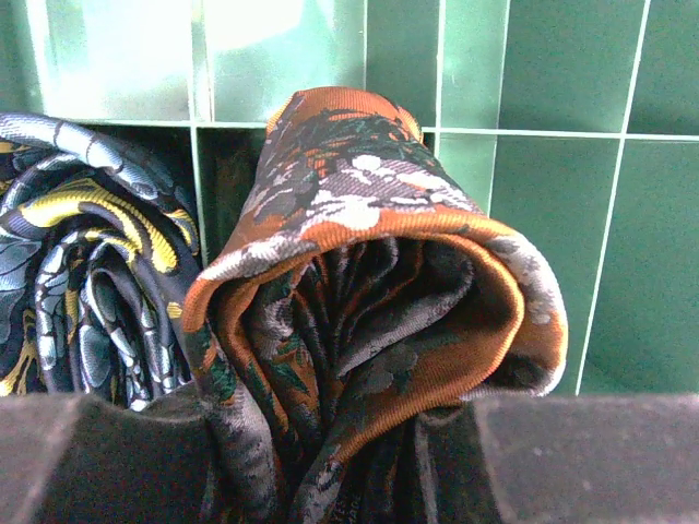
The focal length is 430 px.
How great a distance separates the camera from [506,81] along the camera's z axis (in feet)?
0.596

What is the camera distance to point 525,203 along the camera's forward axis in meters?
0.187

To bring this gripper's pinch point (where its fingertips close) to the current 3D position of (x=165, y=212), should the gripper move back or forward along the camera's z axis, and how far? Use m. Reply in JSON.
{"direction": "back", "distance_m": 0.057}

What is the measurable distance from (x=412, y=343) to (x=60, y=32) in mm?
150

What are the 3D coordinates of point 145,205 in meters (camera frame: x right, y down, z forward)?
(-0.046, -0.013, 0.094)

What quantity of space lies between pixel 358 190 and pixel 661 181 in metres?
0.190

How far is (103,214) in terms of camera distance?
0.090m

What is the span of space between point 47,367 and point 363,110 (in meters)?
0.101

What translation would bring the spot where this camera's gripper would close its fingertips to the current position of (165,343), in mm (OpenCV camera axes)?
(-43, 1, -38)

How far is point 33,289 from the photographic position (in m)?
0.103

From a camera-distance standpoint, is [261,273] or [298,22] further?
[298,22]

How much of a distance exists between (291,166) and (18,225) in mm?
62

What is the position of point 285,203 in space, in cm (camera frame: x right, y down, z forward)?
(-1.0, -0.9, 6.3)

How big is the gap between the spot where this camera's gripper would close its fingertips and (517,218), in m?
0.097

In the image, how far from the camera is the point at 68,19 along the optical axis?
5.35 inches

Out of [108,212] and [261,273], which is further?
[108,212]

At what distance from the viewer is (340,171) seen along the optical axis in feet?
0.218

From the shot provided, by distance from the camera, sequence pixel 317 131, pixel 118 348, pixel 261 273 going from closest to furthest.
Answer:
pixel 261 273, pixel 317 131, pixel 118 348

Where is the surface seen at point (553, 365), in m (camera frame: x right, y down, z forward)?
(0.033, 0.017, 0.071)

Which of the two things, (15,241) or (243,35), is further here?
(243,35)

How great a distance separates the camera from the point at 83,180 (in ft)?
0.310

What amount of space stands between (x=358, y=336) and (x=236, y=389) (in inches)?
0.91

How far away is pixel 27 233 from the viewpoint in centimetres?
9.1

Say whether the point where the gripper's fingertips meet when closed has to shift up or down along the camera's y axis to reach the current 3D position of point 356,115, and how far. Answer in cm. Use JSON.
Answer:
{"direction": "up", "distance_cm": 5.1}

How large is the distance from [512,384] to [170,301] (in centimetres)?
7.4

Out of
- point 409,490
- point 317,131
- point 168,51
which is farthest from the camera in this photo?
point 168,51

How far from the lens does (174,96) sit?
0.150 m
